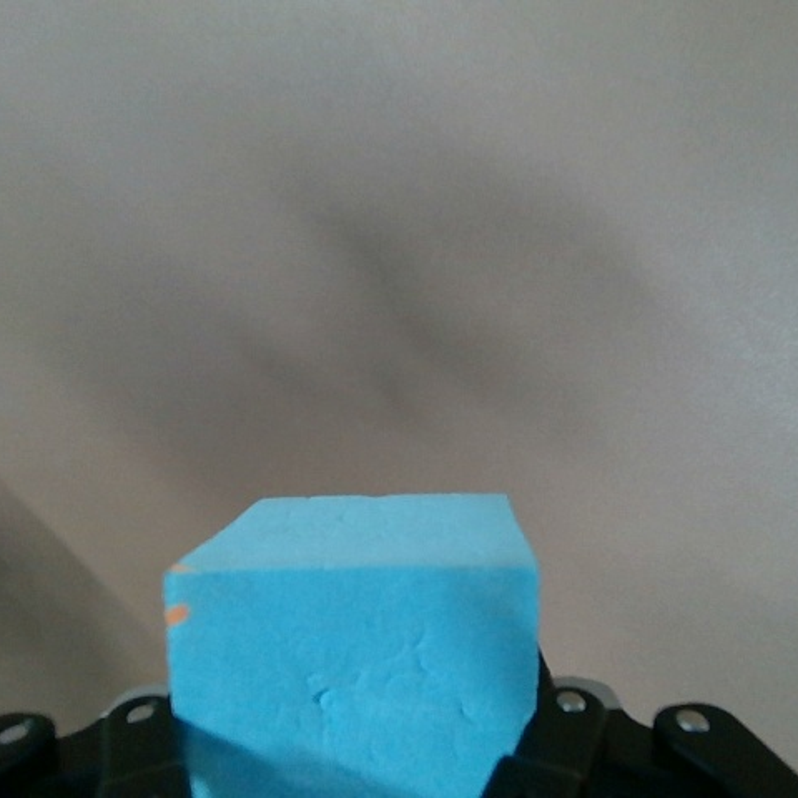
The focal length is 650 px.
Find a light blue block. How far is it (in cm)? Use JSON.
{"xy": [353, 639], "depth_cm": 10.2}
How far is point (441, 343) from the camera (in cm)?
33.5
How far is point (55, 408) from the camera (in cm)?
42.5
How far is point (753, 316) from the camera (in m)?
0.29
